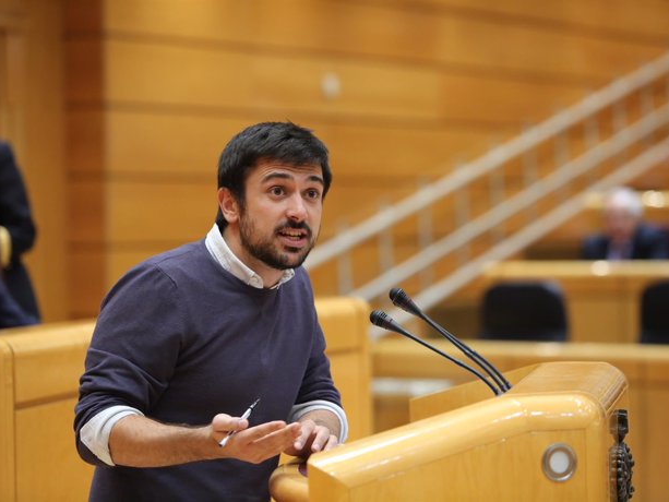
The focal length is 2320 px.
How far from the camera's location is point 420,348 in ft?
31.9

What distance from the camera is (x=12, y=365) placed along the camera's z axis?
465 centimetres

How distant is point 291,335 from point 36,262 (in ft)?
24.5

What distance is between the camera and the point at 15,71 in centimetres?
1106

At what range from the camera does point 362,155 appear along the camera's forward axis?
1370 centimetres

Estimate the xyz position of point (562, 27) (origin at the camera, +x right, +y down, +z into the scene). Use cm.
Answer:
(158, -154, 1608)

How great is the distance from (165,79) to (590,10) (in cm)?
560

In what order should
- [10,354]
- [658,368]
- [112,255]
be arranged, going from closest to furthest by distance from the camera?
[10,354]
[658,368]
[112,255]

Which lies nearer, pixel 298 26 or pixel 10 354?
pixel 10 354

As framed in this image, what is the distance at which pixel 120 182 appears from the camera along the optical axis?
11431 mm

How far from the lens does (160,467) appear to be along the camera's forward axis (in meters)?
3.65

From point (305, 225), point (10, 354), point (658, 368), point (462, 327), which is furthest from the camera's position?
point (462, 327)

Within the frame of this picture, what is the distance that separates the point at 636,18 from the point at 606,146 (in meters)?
2.12

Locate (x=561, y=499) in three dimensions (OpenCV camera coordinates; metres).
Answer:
(0.31, 0.34, 3.16)

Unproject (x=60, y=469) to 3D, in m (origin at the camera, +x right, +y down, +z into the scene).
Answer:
(-0.58, 0.46, 4.91)

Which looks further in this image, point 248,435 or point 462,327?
point 462,327

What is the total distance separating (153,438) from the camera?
3373 mm

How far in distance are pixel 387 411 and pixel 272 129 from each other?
244 inches

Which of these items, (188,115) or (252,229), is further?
(188,115)

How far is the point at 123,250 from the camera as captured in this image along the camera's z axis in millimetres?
11517

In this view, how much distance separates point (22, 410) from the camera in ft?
15.5

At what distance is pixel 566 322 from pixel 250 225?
655 centimetres

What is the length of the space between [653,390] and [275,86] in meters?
4.54
